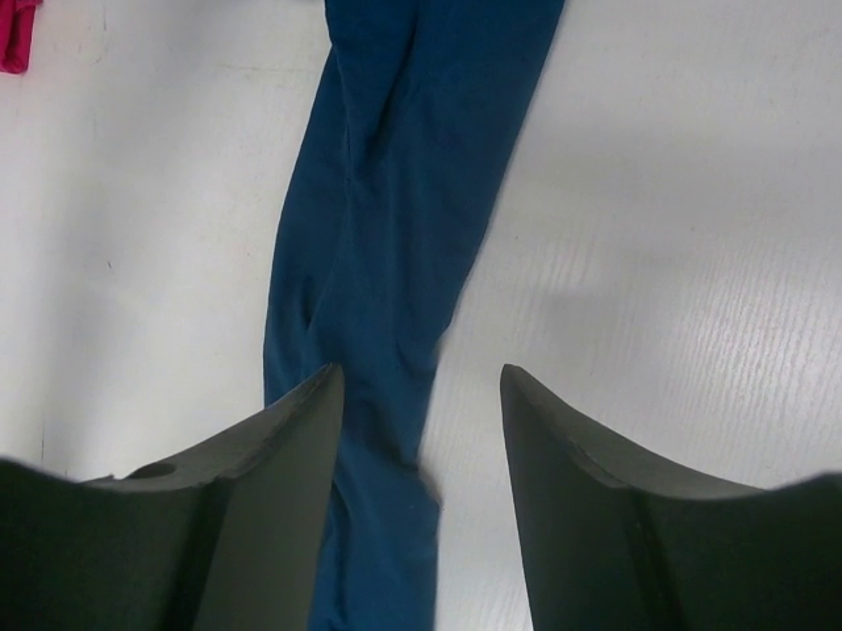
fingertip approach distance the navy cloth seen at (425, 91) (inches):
8
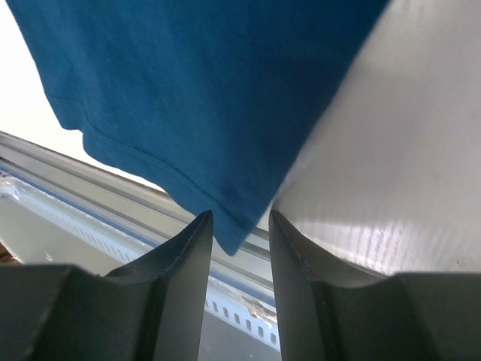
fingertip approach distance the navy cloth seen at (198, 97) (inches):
1
